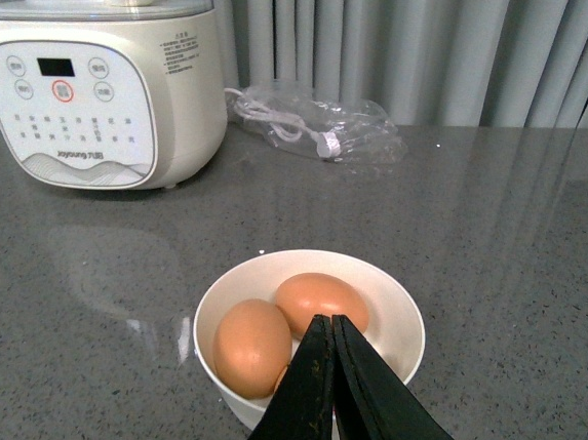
white bowl visible ... YES
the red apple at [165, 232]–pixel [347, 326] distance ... Not in this picture
